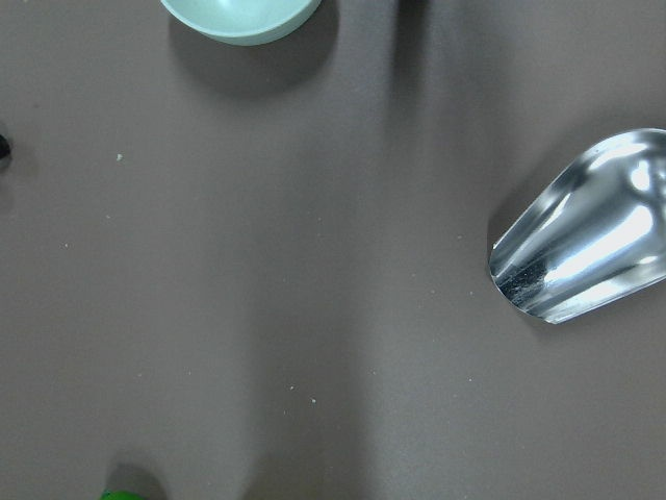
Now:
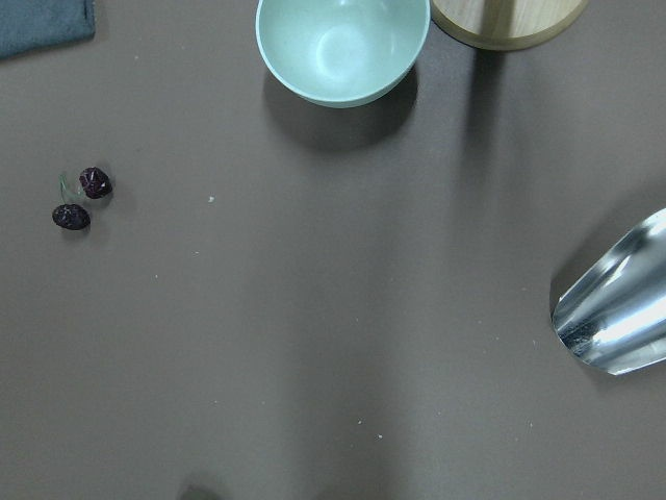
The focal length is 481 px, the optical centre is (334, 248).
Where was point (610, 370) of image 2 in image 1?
[549, 318]
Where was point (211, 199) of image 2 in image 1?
[119, 157]
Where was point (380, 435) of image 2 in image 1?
[314, 400]
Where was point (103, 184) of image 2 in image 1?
out of view
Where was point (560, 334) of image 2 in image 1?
[498, 283]
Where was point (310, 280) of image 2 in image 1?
[232, 240]
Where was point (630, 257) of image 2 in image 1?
[570, 194]
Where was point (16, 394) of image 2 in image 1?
out of view
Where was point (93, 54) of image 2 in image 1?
out of view
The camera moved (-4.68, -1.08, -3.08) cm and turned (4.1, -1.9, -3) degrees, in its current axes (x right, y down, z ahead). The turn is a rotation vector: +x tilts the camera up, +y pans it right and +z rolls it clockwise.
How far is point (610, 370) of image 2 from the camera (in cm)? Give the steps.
In image 1: (549, 318)
Lens distortion: small
Corrected for the turn = (549, 318) rotated by (-4.1, 1.9, 3) degrees = (567, 367)
Disparity in x = 567 - 610 = -43 px
Pixels from centre = 567 - 334 = 233 px
Depth = (focal length * move right - pixels from centre * move ahead) / disparity = (481 * (-4.68) - 233 * (-3.08)) / (-43) = (-2251.08 - (-717.64)) / (-43) = -1533.44 / (-43) = 35.7 cm
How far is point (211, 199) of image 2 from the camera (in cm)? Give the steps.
In image 1: (119, 157)
Lens distortion: small
Corrected for the turn = (119, 157) rotated by (-4.1, 1.9, 3) degrees = (144, 183)
Disparity in x = 144 - 211 = -67 px
Pixels from centre = 144 - 334 = -190 px
Depth = (focal length * move right - pixels from centre * move ahead) / disparity = (481 * (-4.68) - (-190) * (-3.08)) / (-67) = (-2251.08 - 585.2) / (-67) = -2836.28 / (-67) = 42.3 cm
